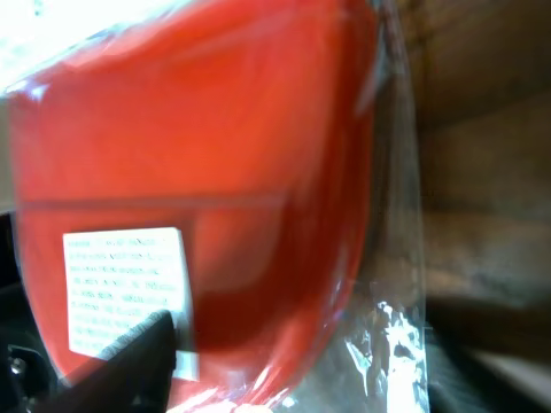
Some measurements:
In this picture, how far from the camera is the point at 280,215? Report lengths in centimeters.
approx. 8.7 centimeters
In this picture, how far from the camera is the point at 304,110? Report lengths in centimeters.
approx. 8.2 centimeters
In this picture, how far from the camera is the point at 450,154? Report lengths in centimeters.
approx. 7.2 centimeters
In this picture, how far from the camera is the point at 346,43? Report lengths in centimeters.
approx. 7.7 centimeters
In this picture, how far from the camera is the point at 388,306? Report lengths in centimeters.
approx. 9.3 centimeters
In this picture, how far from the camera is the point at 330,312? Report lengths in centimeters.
approx. 9.3 centimeters
